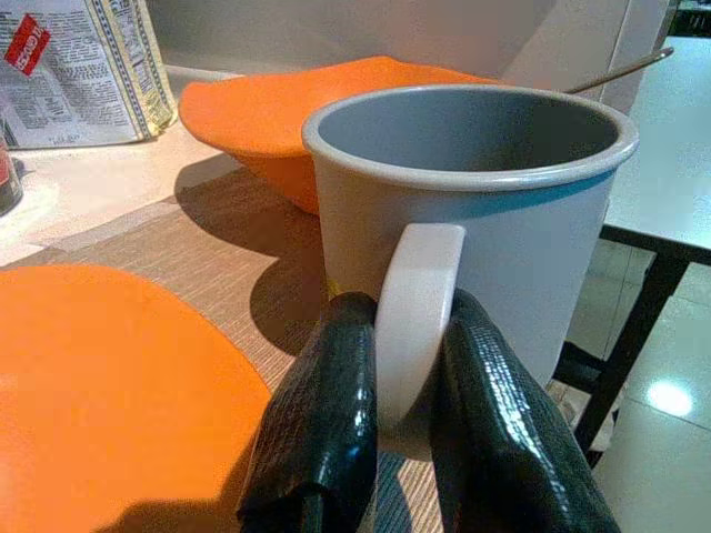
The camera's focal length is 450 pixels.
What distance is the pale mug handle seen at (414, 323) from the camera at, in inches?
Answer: The camera is 3.0 in from the pale mug handle seen at (414, 323).
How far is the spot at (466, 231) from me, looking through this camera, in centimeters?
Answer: Depth: 9.7 cm.
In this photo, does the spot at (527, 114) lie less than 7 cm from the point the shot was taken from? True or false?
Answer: false
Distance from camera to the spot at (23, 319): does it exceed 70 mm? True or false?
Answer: true
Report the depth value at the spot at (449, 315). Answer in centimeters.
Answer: Depth: 7.8 cm.
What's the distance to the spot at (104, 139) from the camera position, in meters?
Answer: 0.356 m.
